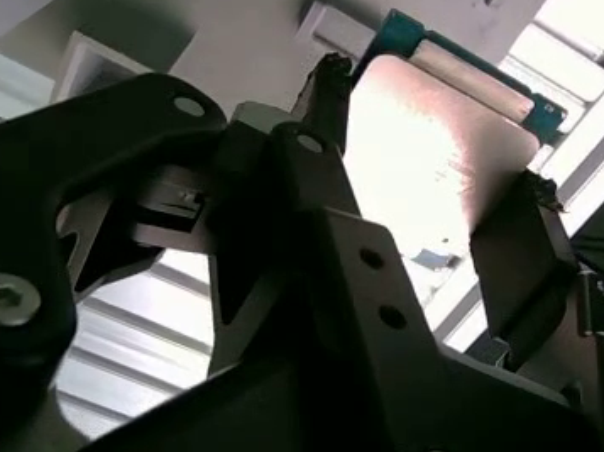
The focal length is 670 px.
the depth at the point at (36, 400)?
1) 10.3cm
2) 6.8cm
2
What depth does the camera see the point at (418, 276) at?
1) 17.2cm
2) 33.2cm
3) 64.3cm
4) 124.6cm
2
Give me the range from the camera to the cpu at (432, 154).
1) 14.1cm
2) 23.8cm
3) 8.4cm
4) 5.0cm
1
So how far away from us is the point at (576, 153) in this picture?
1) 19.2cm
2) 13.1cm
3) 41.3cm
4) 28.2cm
4
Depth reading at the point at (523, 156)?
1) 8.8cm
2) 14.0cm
2
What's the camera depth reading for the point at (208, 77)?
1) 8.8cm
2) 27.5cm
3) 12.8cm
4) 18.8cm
2
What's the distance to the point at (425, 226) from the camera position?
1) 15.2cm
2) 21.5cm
1
